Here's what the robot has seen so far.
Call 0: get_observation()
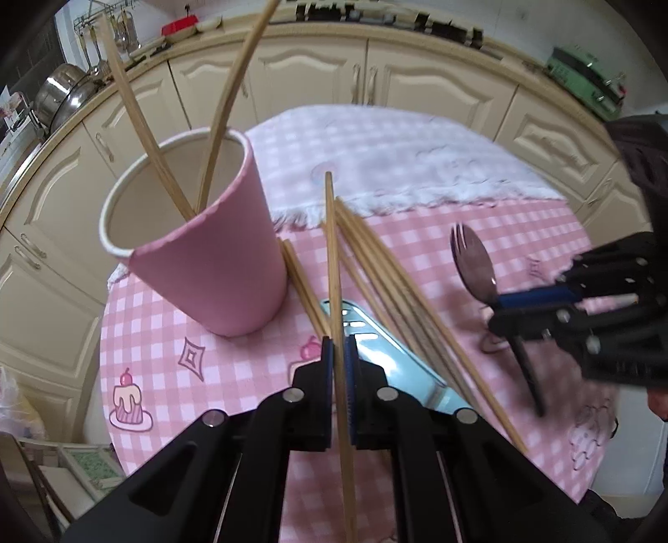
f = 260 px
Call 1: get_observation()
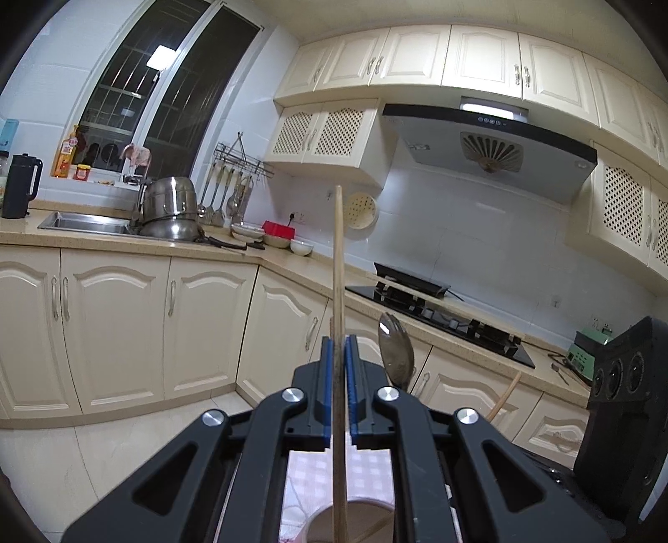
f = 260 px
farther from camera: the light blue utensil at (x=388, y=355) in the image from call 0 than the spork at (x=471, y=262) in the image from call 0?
Yes
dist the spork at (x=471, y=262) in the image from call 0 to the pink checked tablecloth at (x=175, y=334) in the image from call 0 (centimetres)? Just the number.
21.0
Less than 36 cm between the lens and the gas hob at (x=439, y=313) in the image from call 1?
No
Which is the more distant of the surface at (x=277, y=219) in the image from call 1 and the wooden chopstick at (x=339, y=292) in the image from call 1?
surface at (x=277, y=219) in the image from call 1
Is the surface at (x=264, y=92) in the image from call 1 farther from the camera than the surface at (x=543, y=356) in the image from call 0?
Yes
